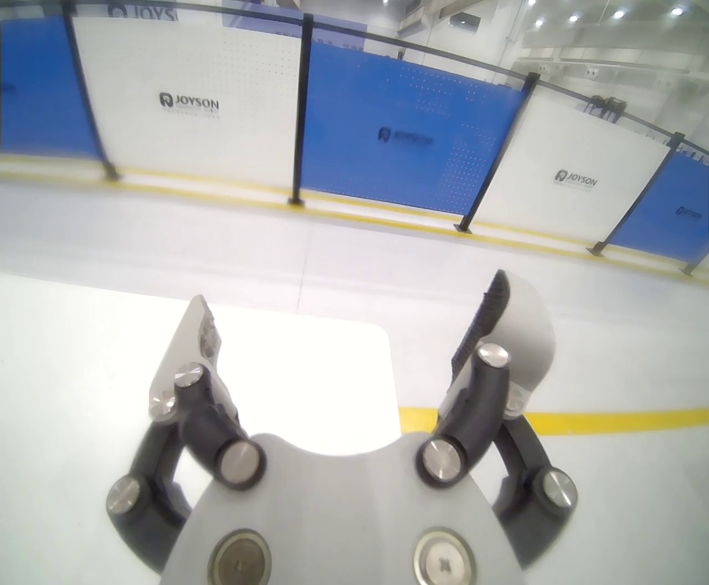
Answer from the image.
1. From the camera, how far is point column 295, row 153? Use a full sentence.
The distance from the camera to point column 295, row 153 is 1.94 m.
2. From the camera, how far is point column 247, row 101? Use a full sentence.
The distance from the camera to point column 247, row 101 is 1.72 m.
3. From the camera, how far is point column 138, row 211? Use a full sentence.
The distance from the camera to point column 138, row 211 is 1.71 m.
